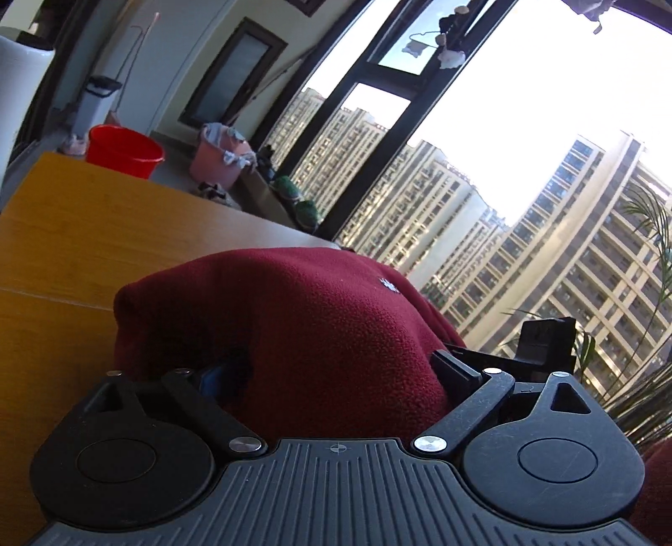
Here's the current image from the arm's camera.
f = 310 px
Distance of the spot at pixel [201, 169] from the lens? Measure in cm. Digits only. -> 182
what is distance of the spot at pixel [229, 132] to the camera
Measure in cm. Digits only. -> 205
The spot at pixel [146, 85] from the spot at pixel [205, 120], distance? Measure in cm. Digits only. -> 59
